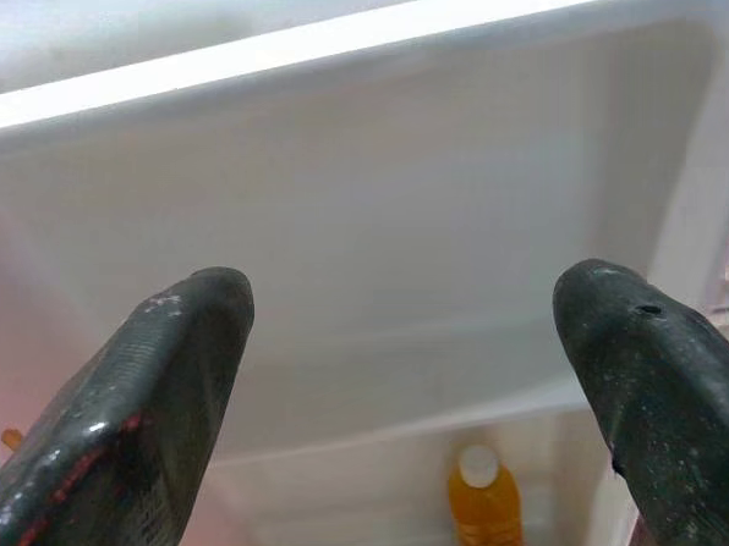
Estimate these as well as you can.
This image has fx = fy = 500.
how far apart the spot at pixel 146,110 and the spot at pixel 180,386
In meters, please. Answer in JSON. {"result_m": 0.110}
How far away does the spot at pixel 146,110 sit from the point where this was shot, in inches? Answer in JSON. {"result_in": 5.8}
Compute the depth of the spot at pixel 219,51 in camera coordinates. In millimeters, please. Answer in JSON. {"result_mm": 143}
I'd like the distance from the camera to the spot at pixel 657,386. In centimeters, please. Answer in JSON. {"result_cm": 6.6}
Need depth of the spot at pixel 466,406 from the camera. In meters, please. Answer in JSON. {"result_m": 0.295}
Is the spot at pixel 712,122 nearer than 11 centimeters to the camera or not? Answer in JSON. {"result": false}
